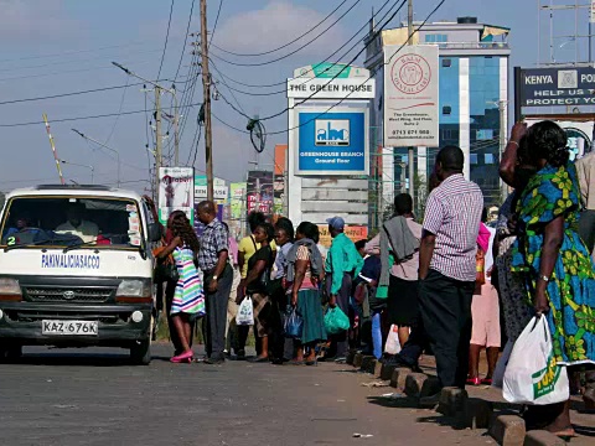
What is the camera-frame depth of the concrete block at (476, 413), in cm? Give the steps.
Edges: (463, 411), (493, 411)
Physical size across the line of sight ≈ 18.8 cm
Size in the image = 493 − 463 = 30 px
Focal length ≈ 1430 px
Depth = focal length × physical size / size in the image = 1430 × 18.8 / 30 = 896.1 cm
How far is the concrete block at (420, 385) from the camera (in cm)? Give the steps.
Edges: (404, 387), (441, 387)
Physical size across the line of sight ≈ 29.4 cm
Size in the image = 441 − 404 = 37 px
Depth = focal length × physical size / size in the image = 1430 × 29.4 / 37 = 1136.3 cm
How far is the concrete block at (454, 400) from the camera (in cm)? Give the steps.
Edges: (438, 398), (468, 398)
Physical size across the line of sight ≈ 20.4 cm
Size in the image = 468 − 438 = 30 px
Depth = focal length × physical size / size in the image = 1430 × 20.4 / 30 = 972.4 cm
